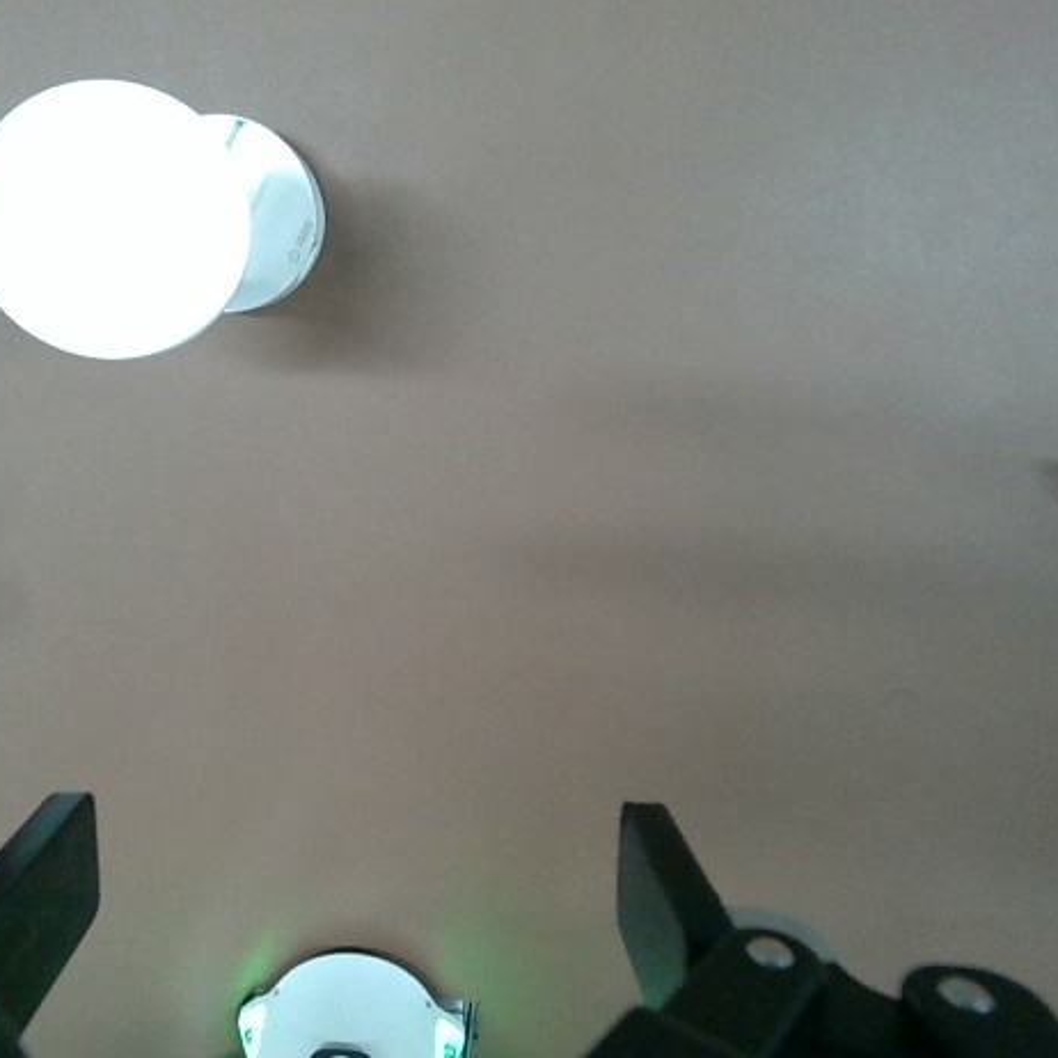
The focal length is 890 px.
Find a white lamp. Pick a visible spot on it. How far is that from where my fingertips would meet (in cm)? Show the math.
Where the fingertips would meet: at (359, 853), depth ≈ 16.4 cm
White lamp: at (129, 216), depth ≈ 36.6 cm
Forward = object depth - fingertip depth = 36.6 - 16.4 = 20.2 cm
Right of the fingertips ≈ -10.8 cm
Down from the fingertips ≈ -18.7 cm
Straight-line distance = sqrt(forward^2 + right^2 + down^2) = sqrt(20.2^2 + (-10.8)^2 + (-18.7)^2) = 29.6 cm
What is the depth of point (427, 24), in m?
0.544
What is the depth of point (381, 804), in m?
0.690
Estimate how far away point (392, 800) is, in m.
0.689
